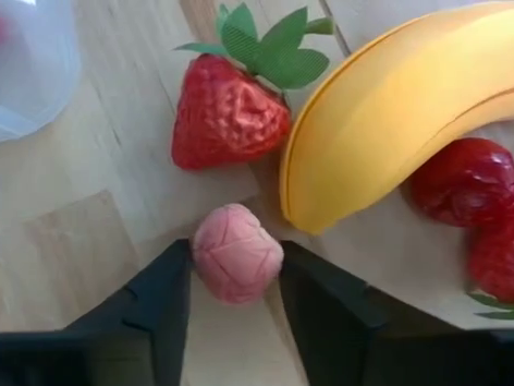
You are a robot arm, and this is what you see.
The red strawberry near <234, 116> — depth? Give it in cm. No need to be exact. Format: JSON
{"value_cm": 9}
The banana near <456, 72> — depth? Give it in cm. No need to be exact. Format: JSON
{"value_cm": 8}
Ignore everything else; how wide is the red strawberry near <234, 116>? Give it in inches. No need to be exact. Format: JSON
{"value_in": 1}
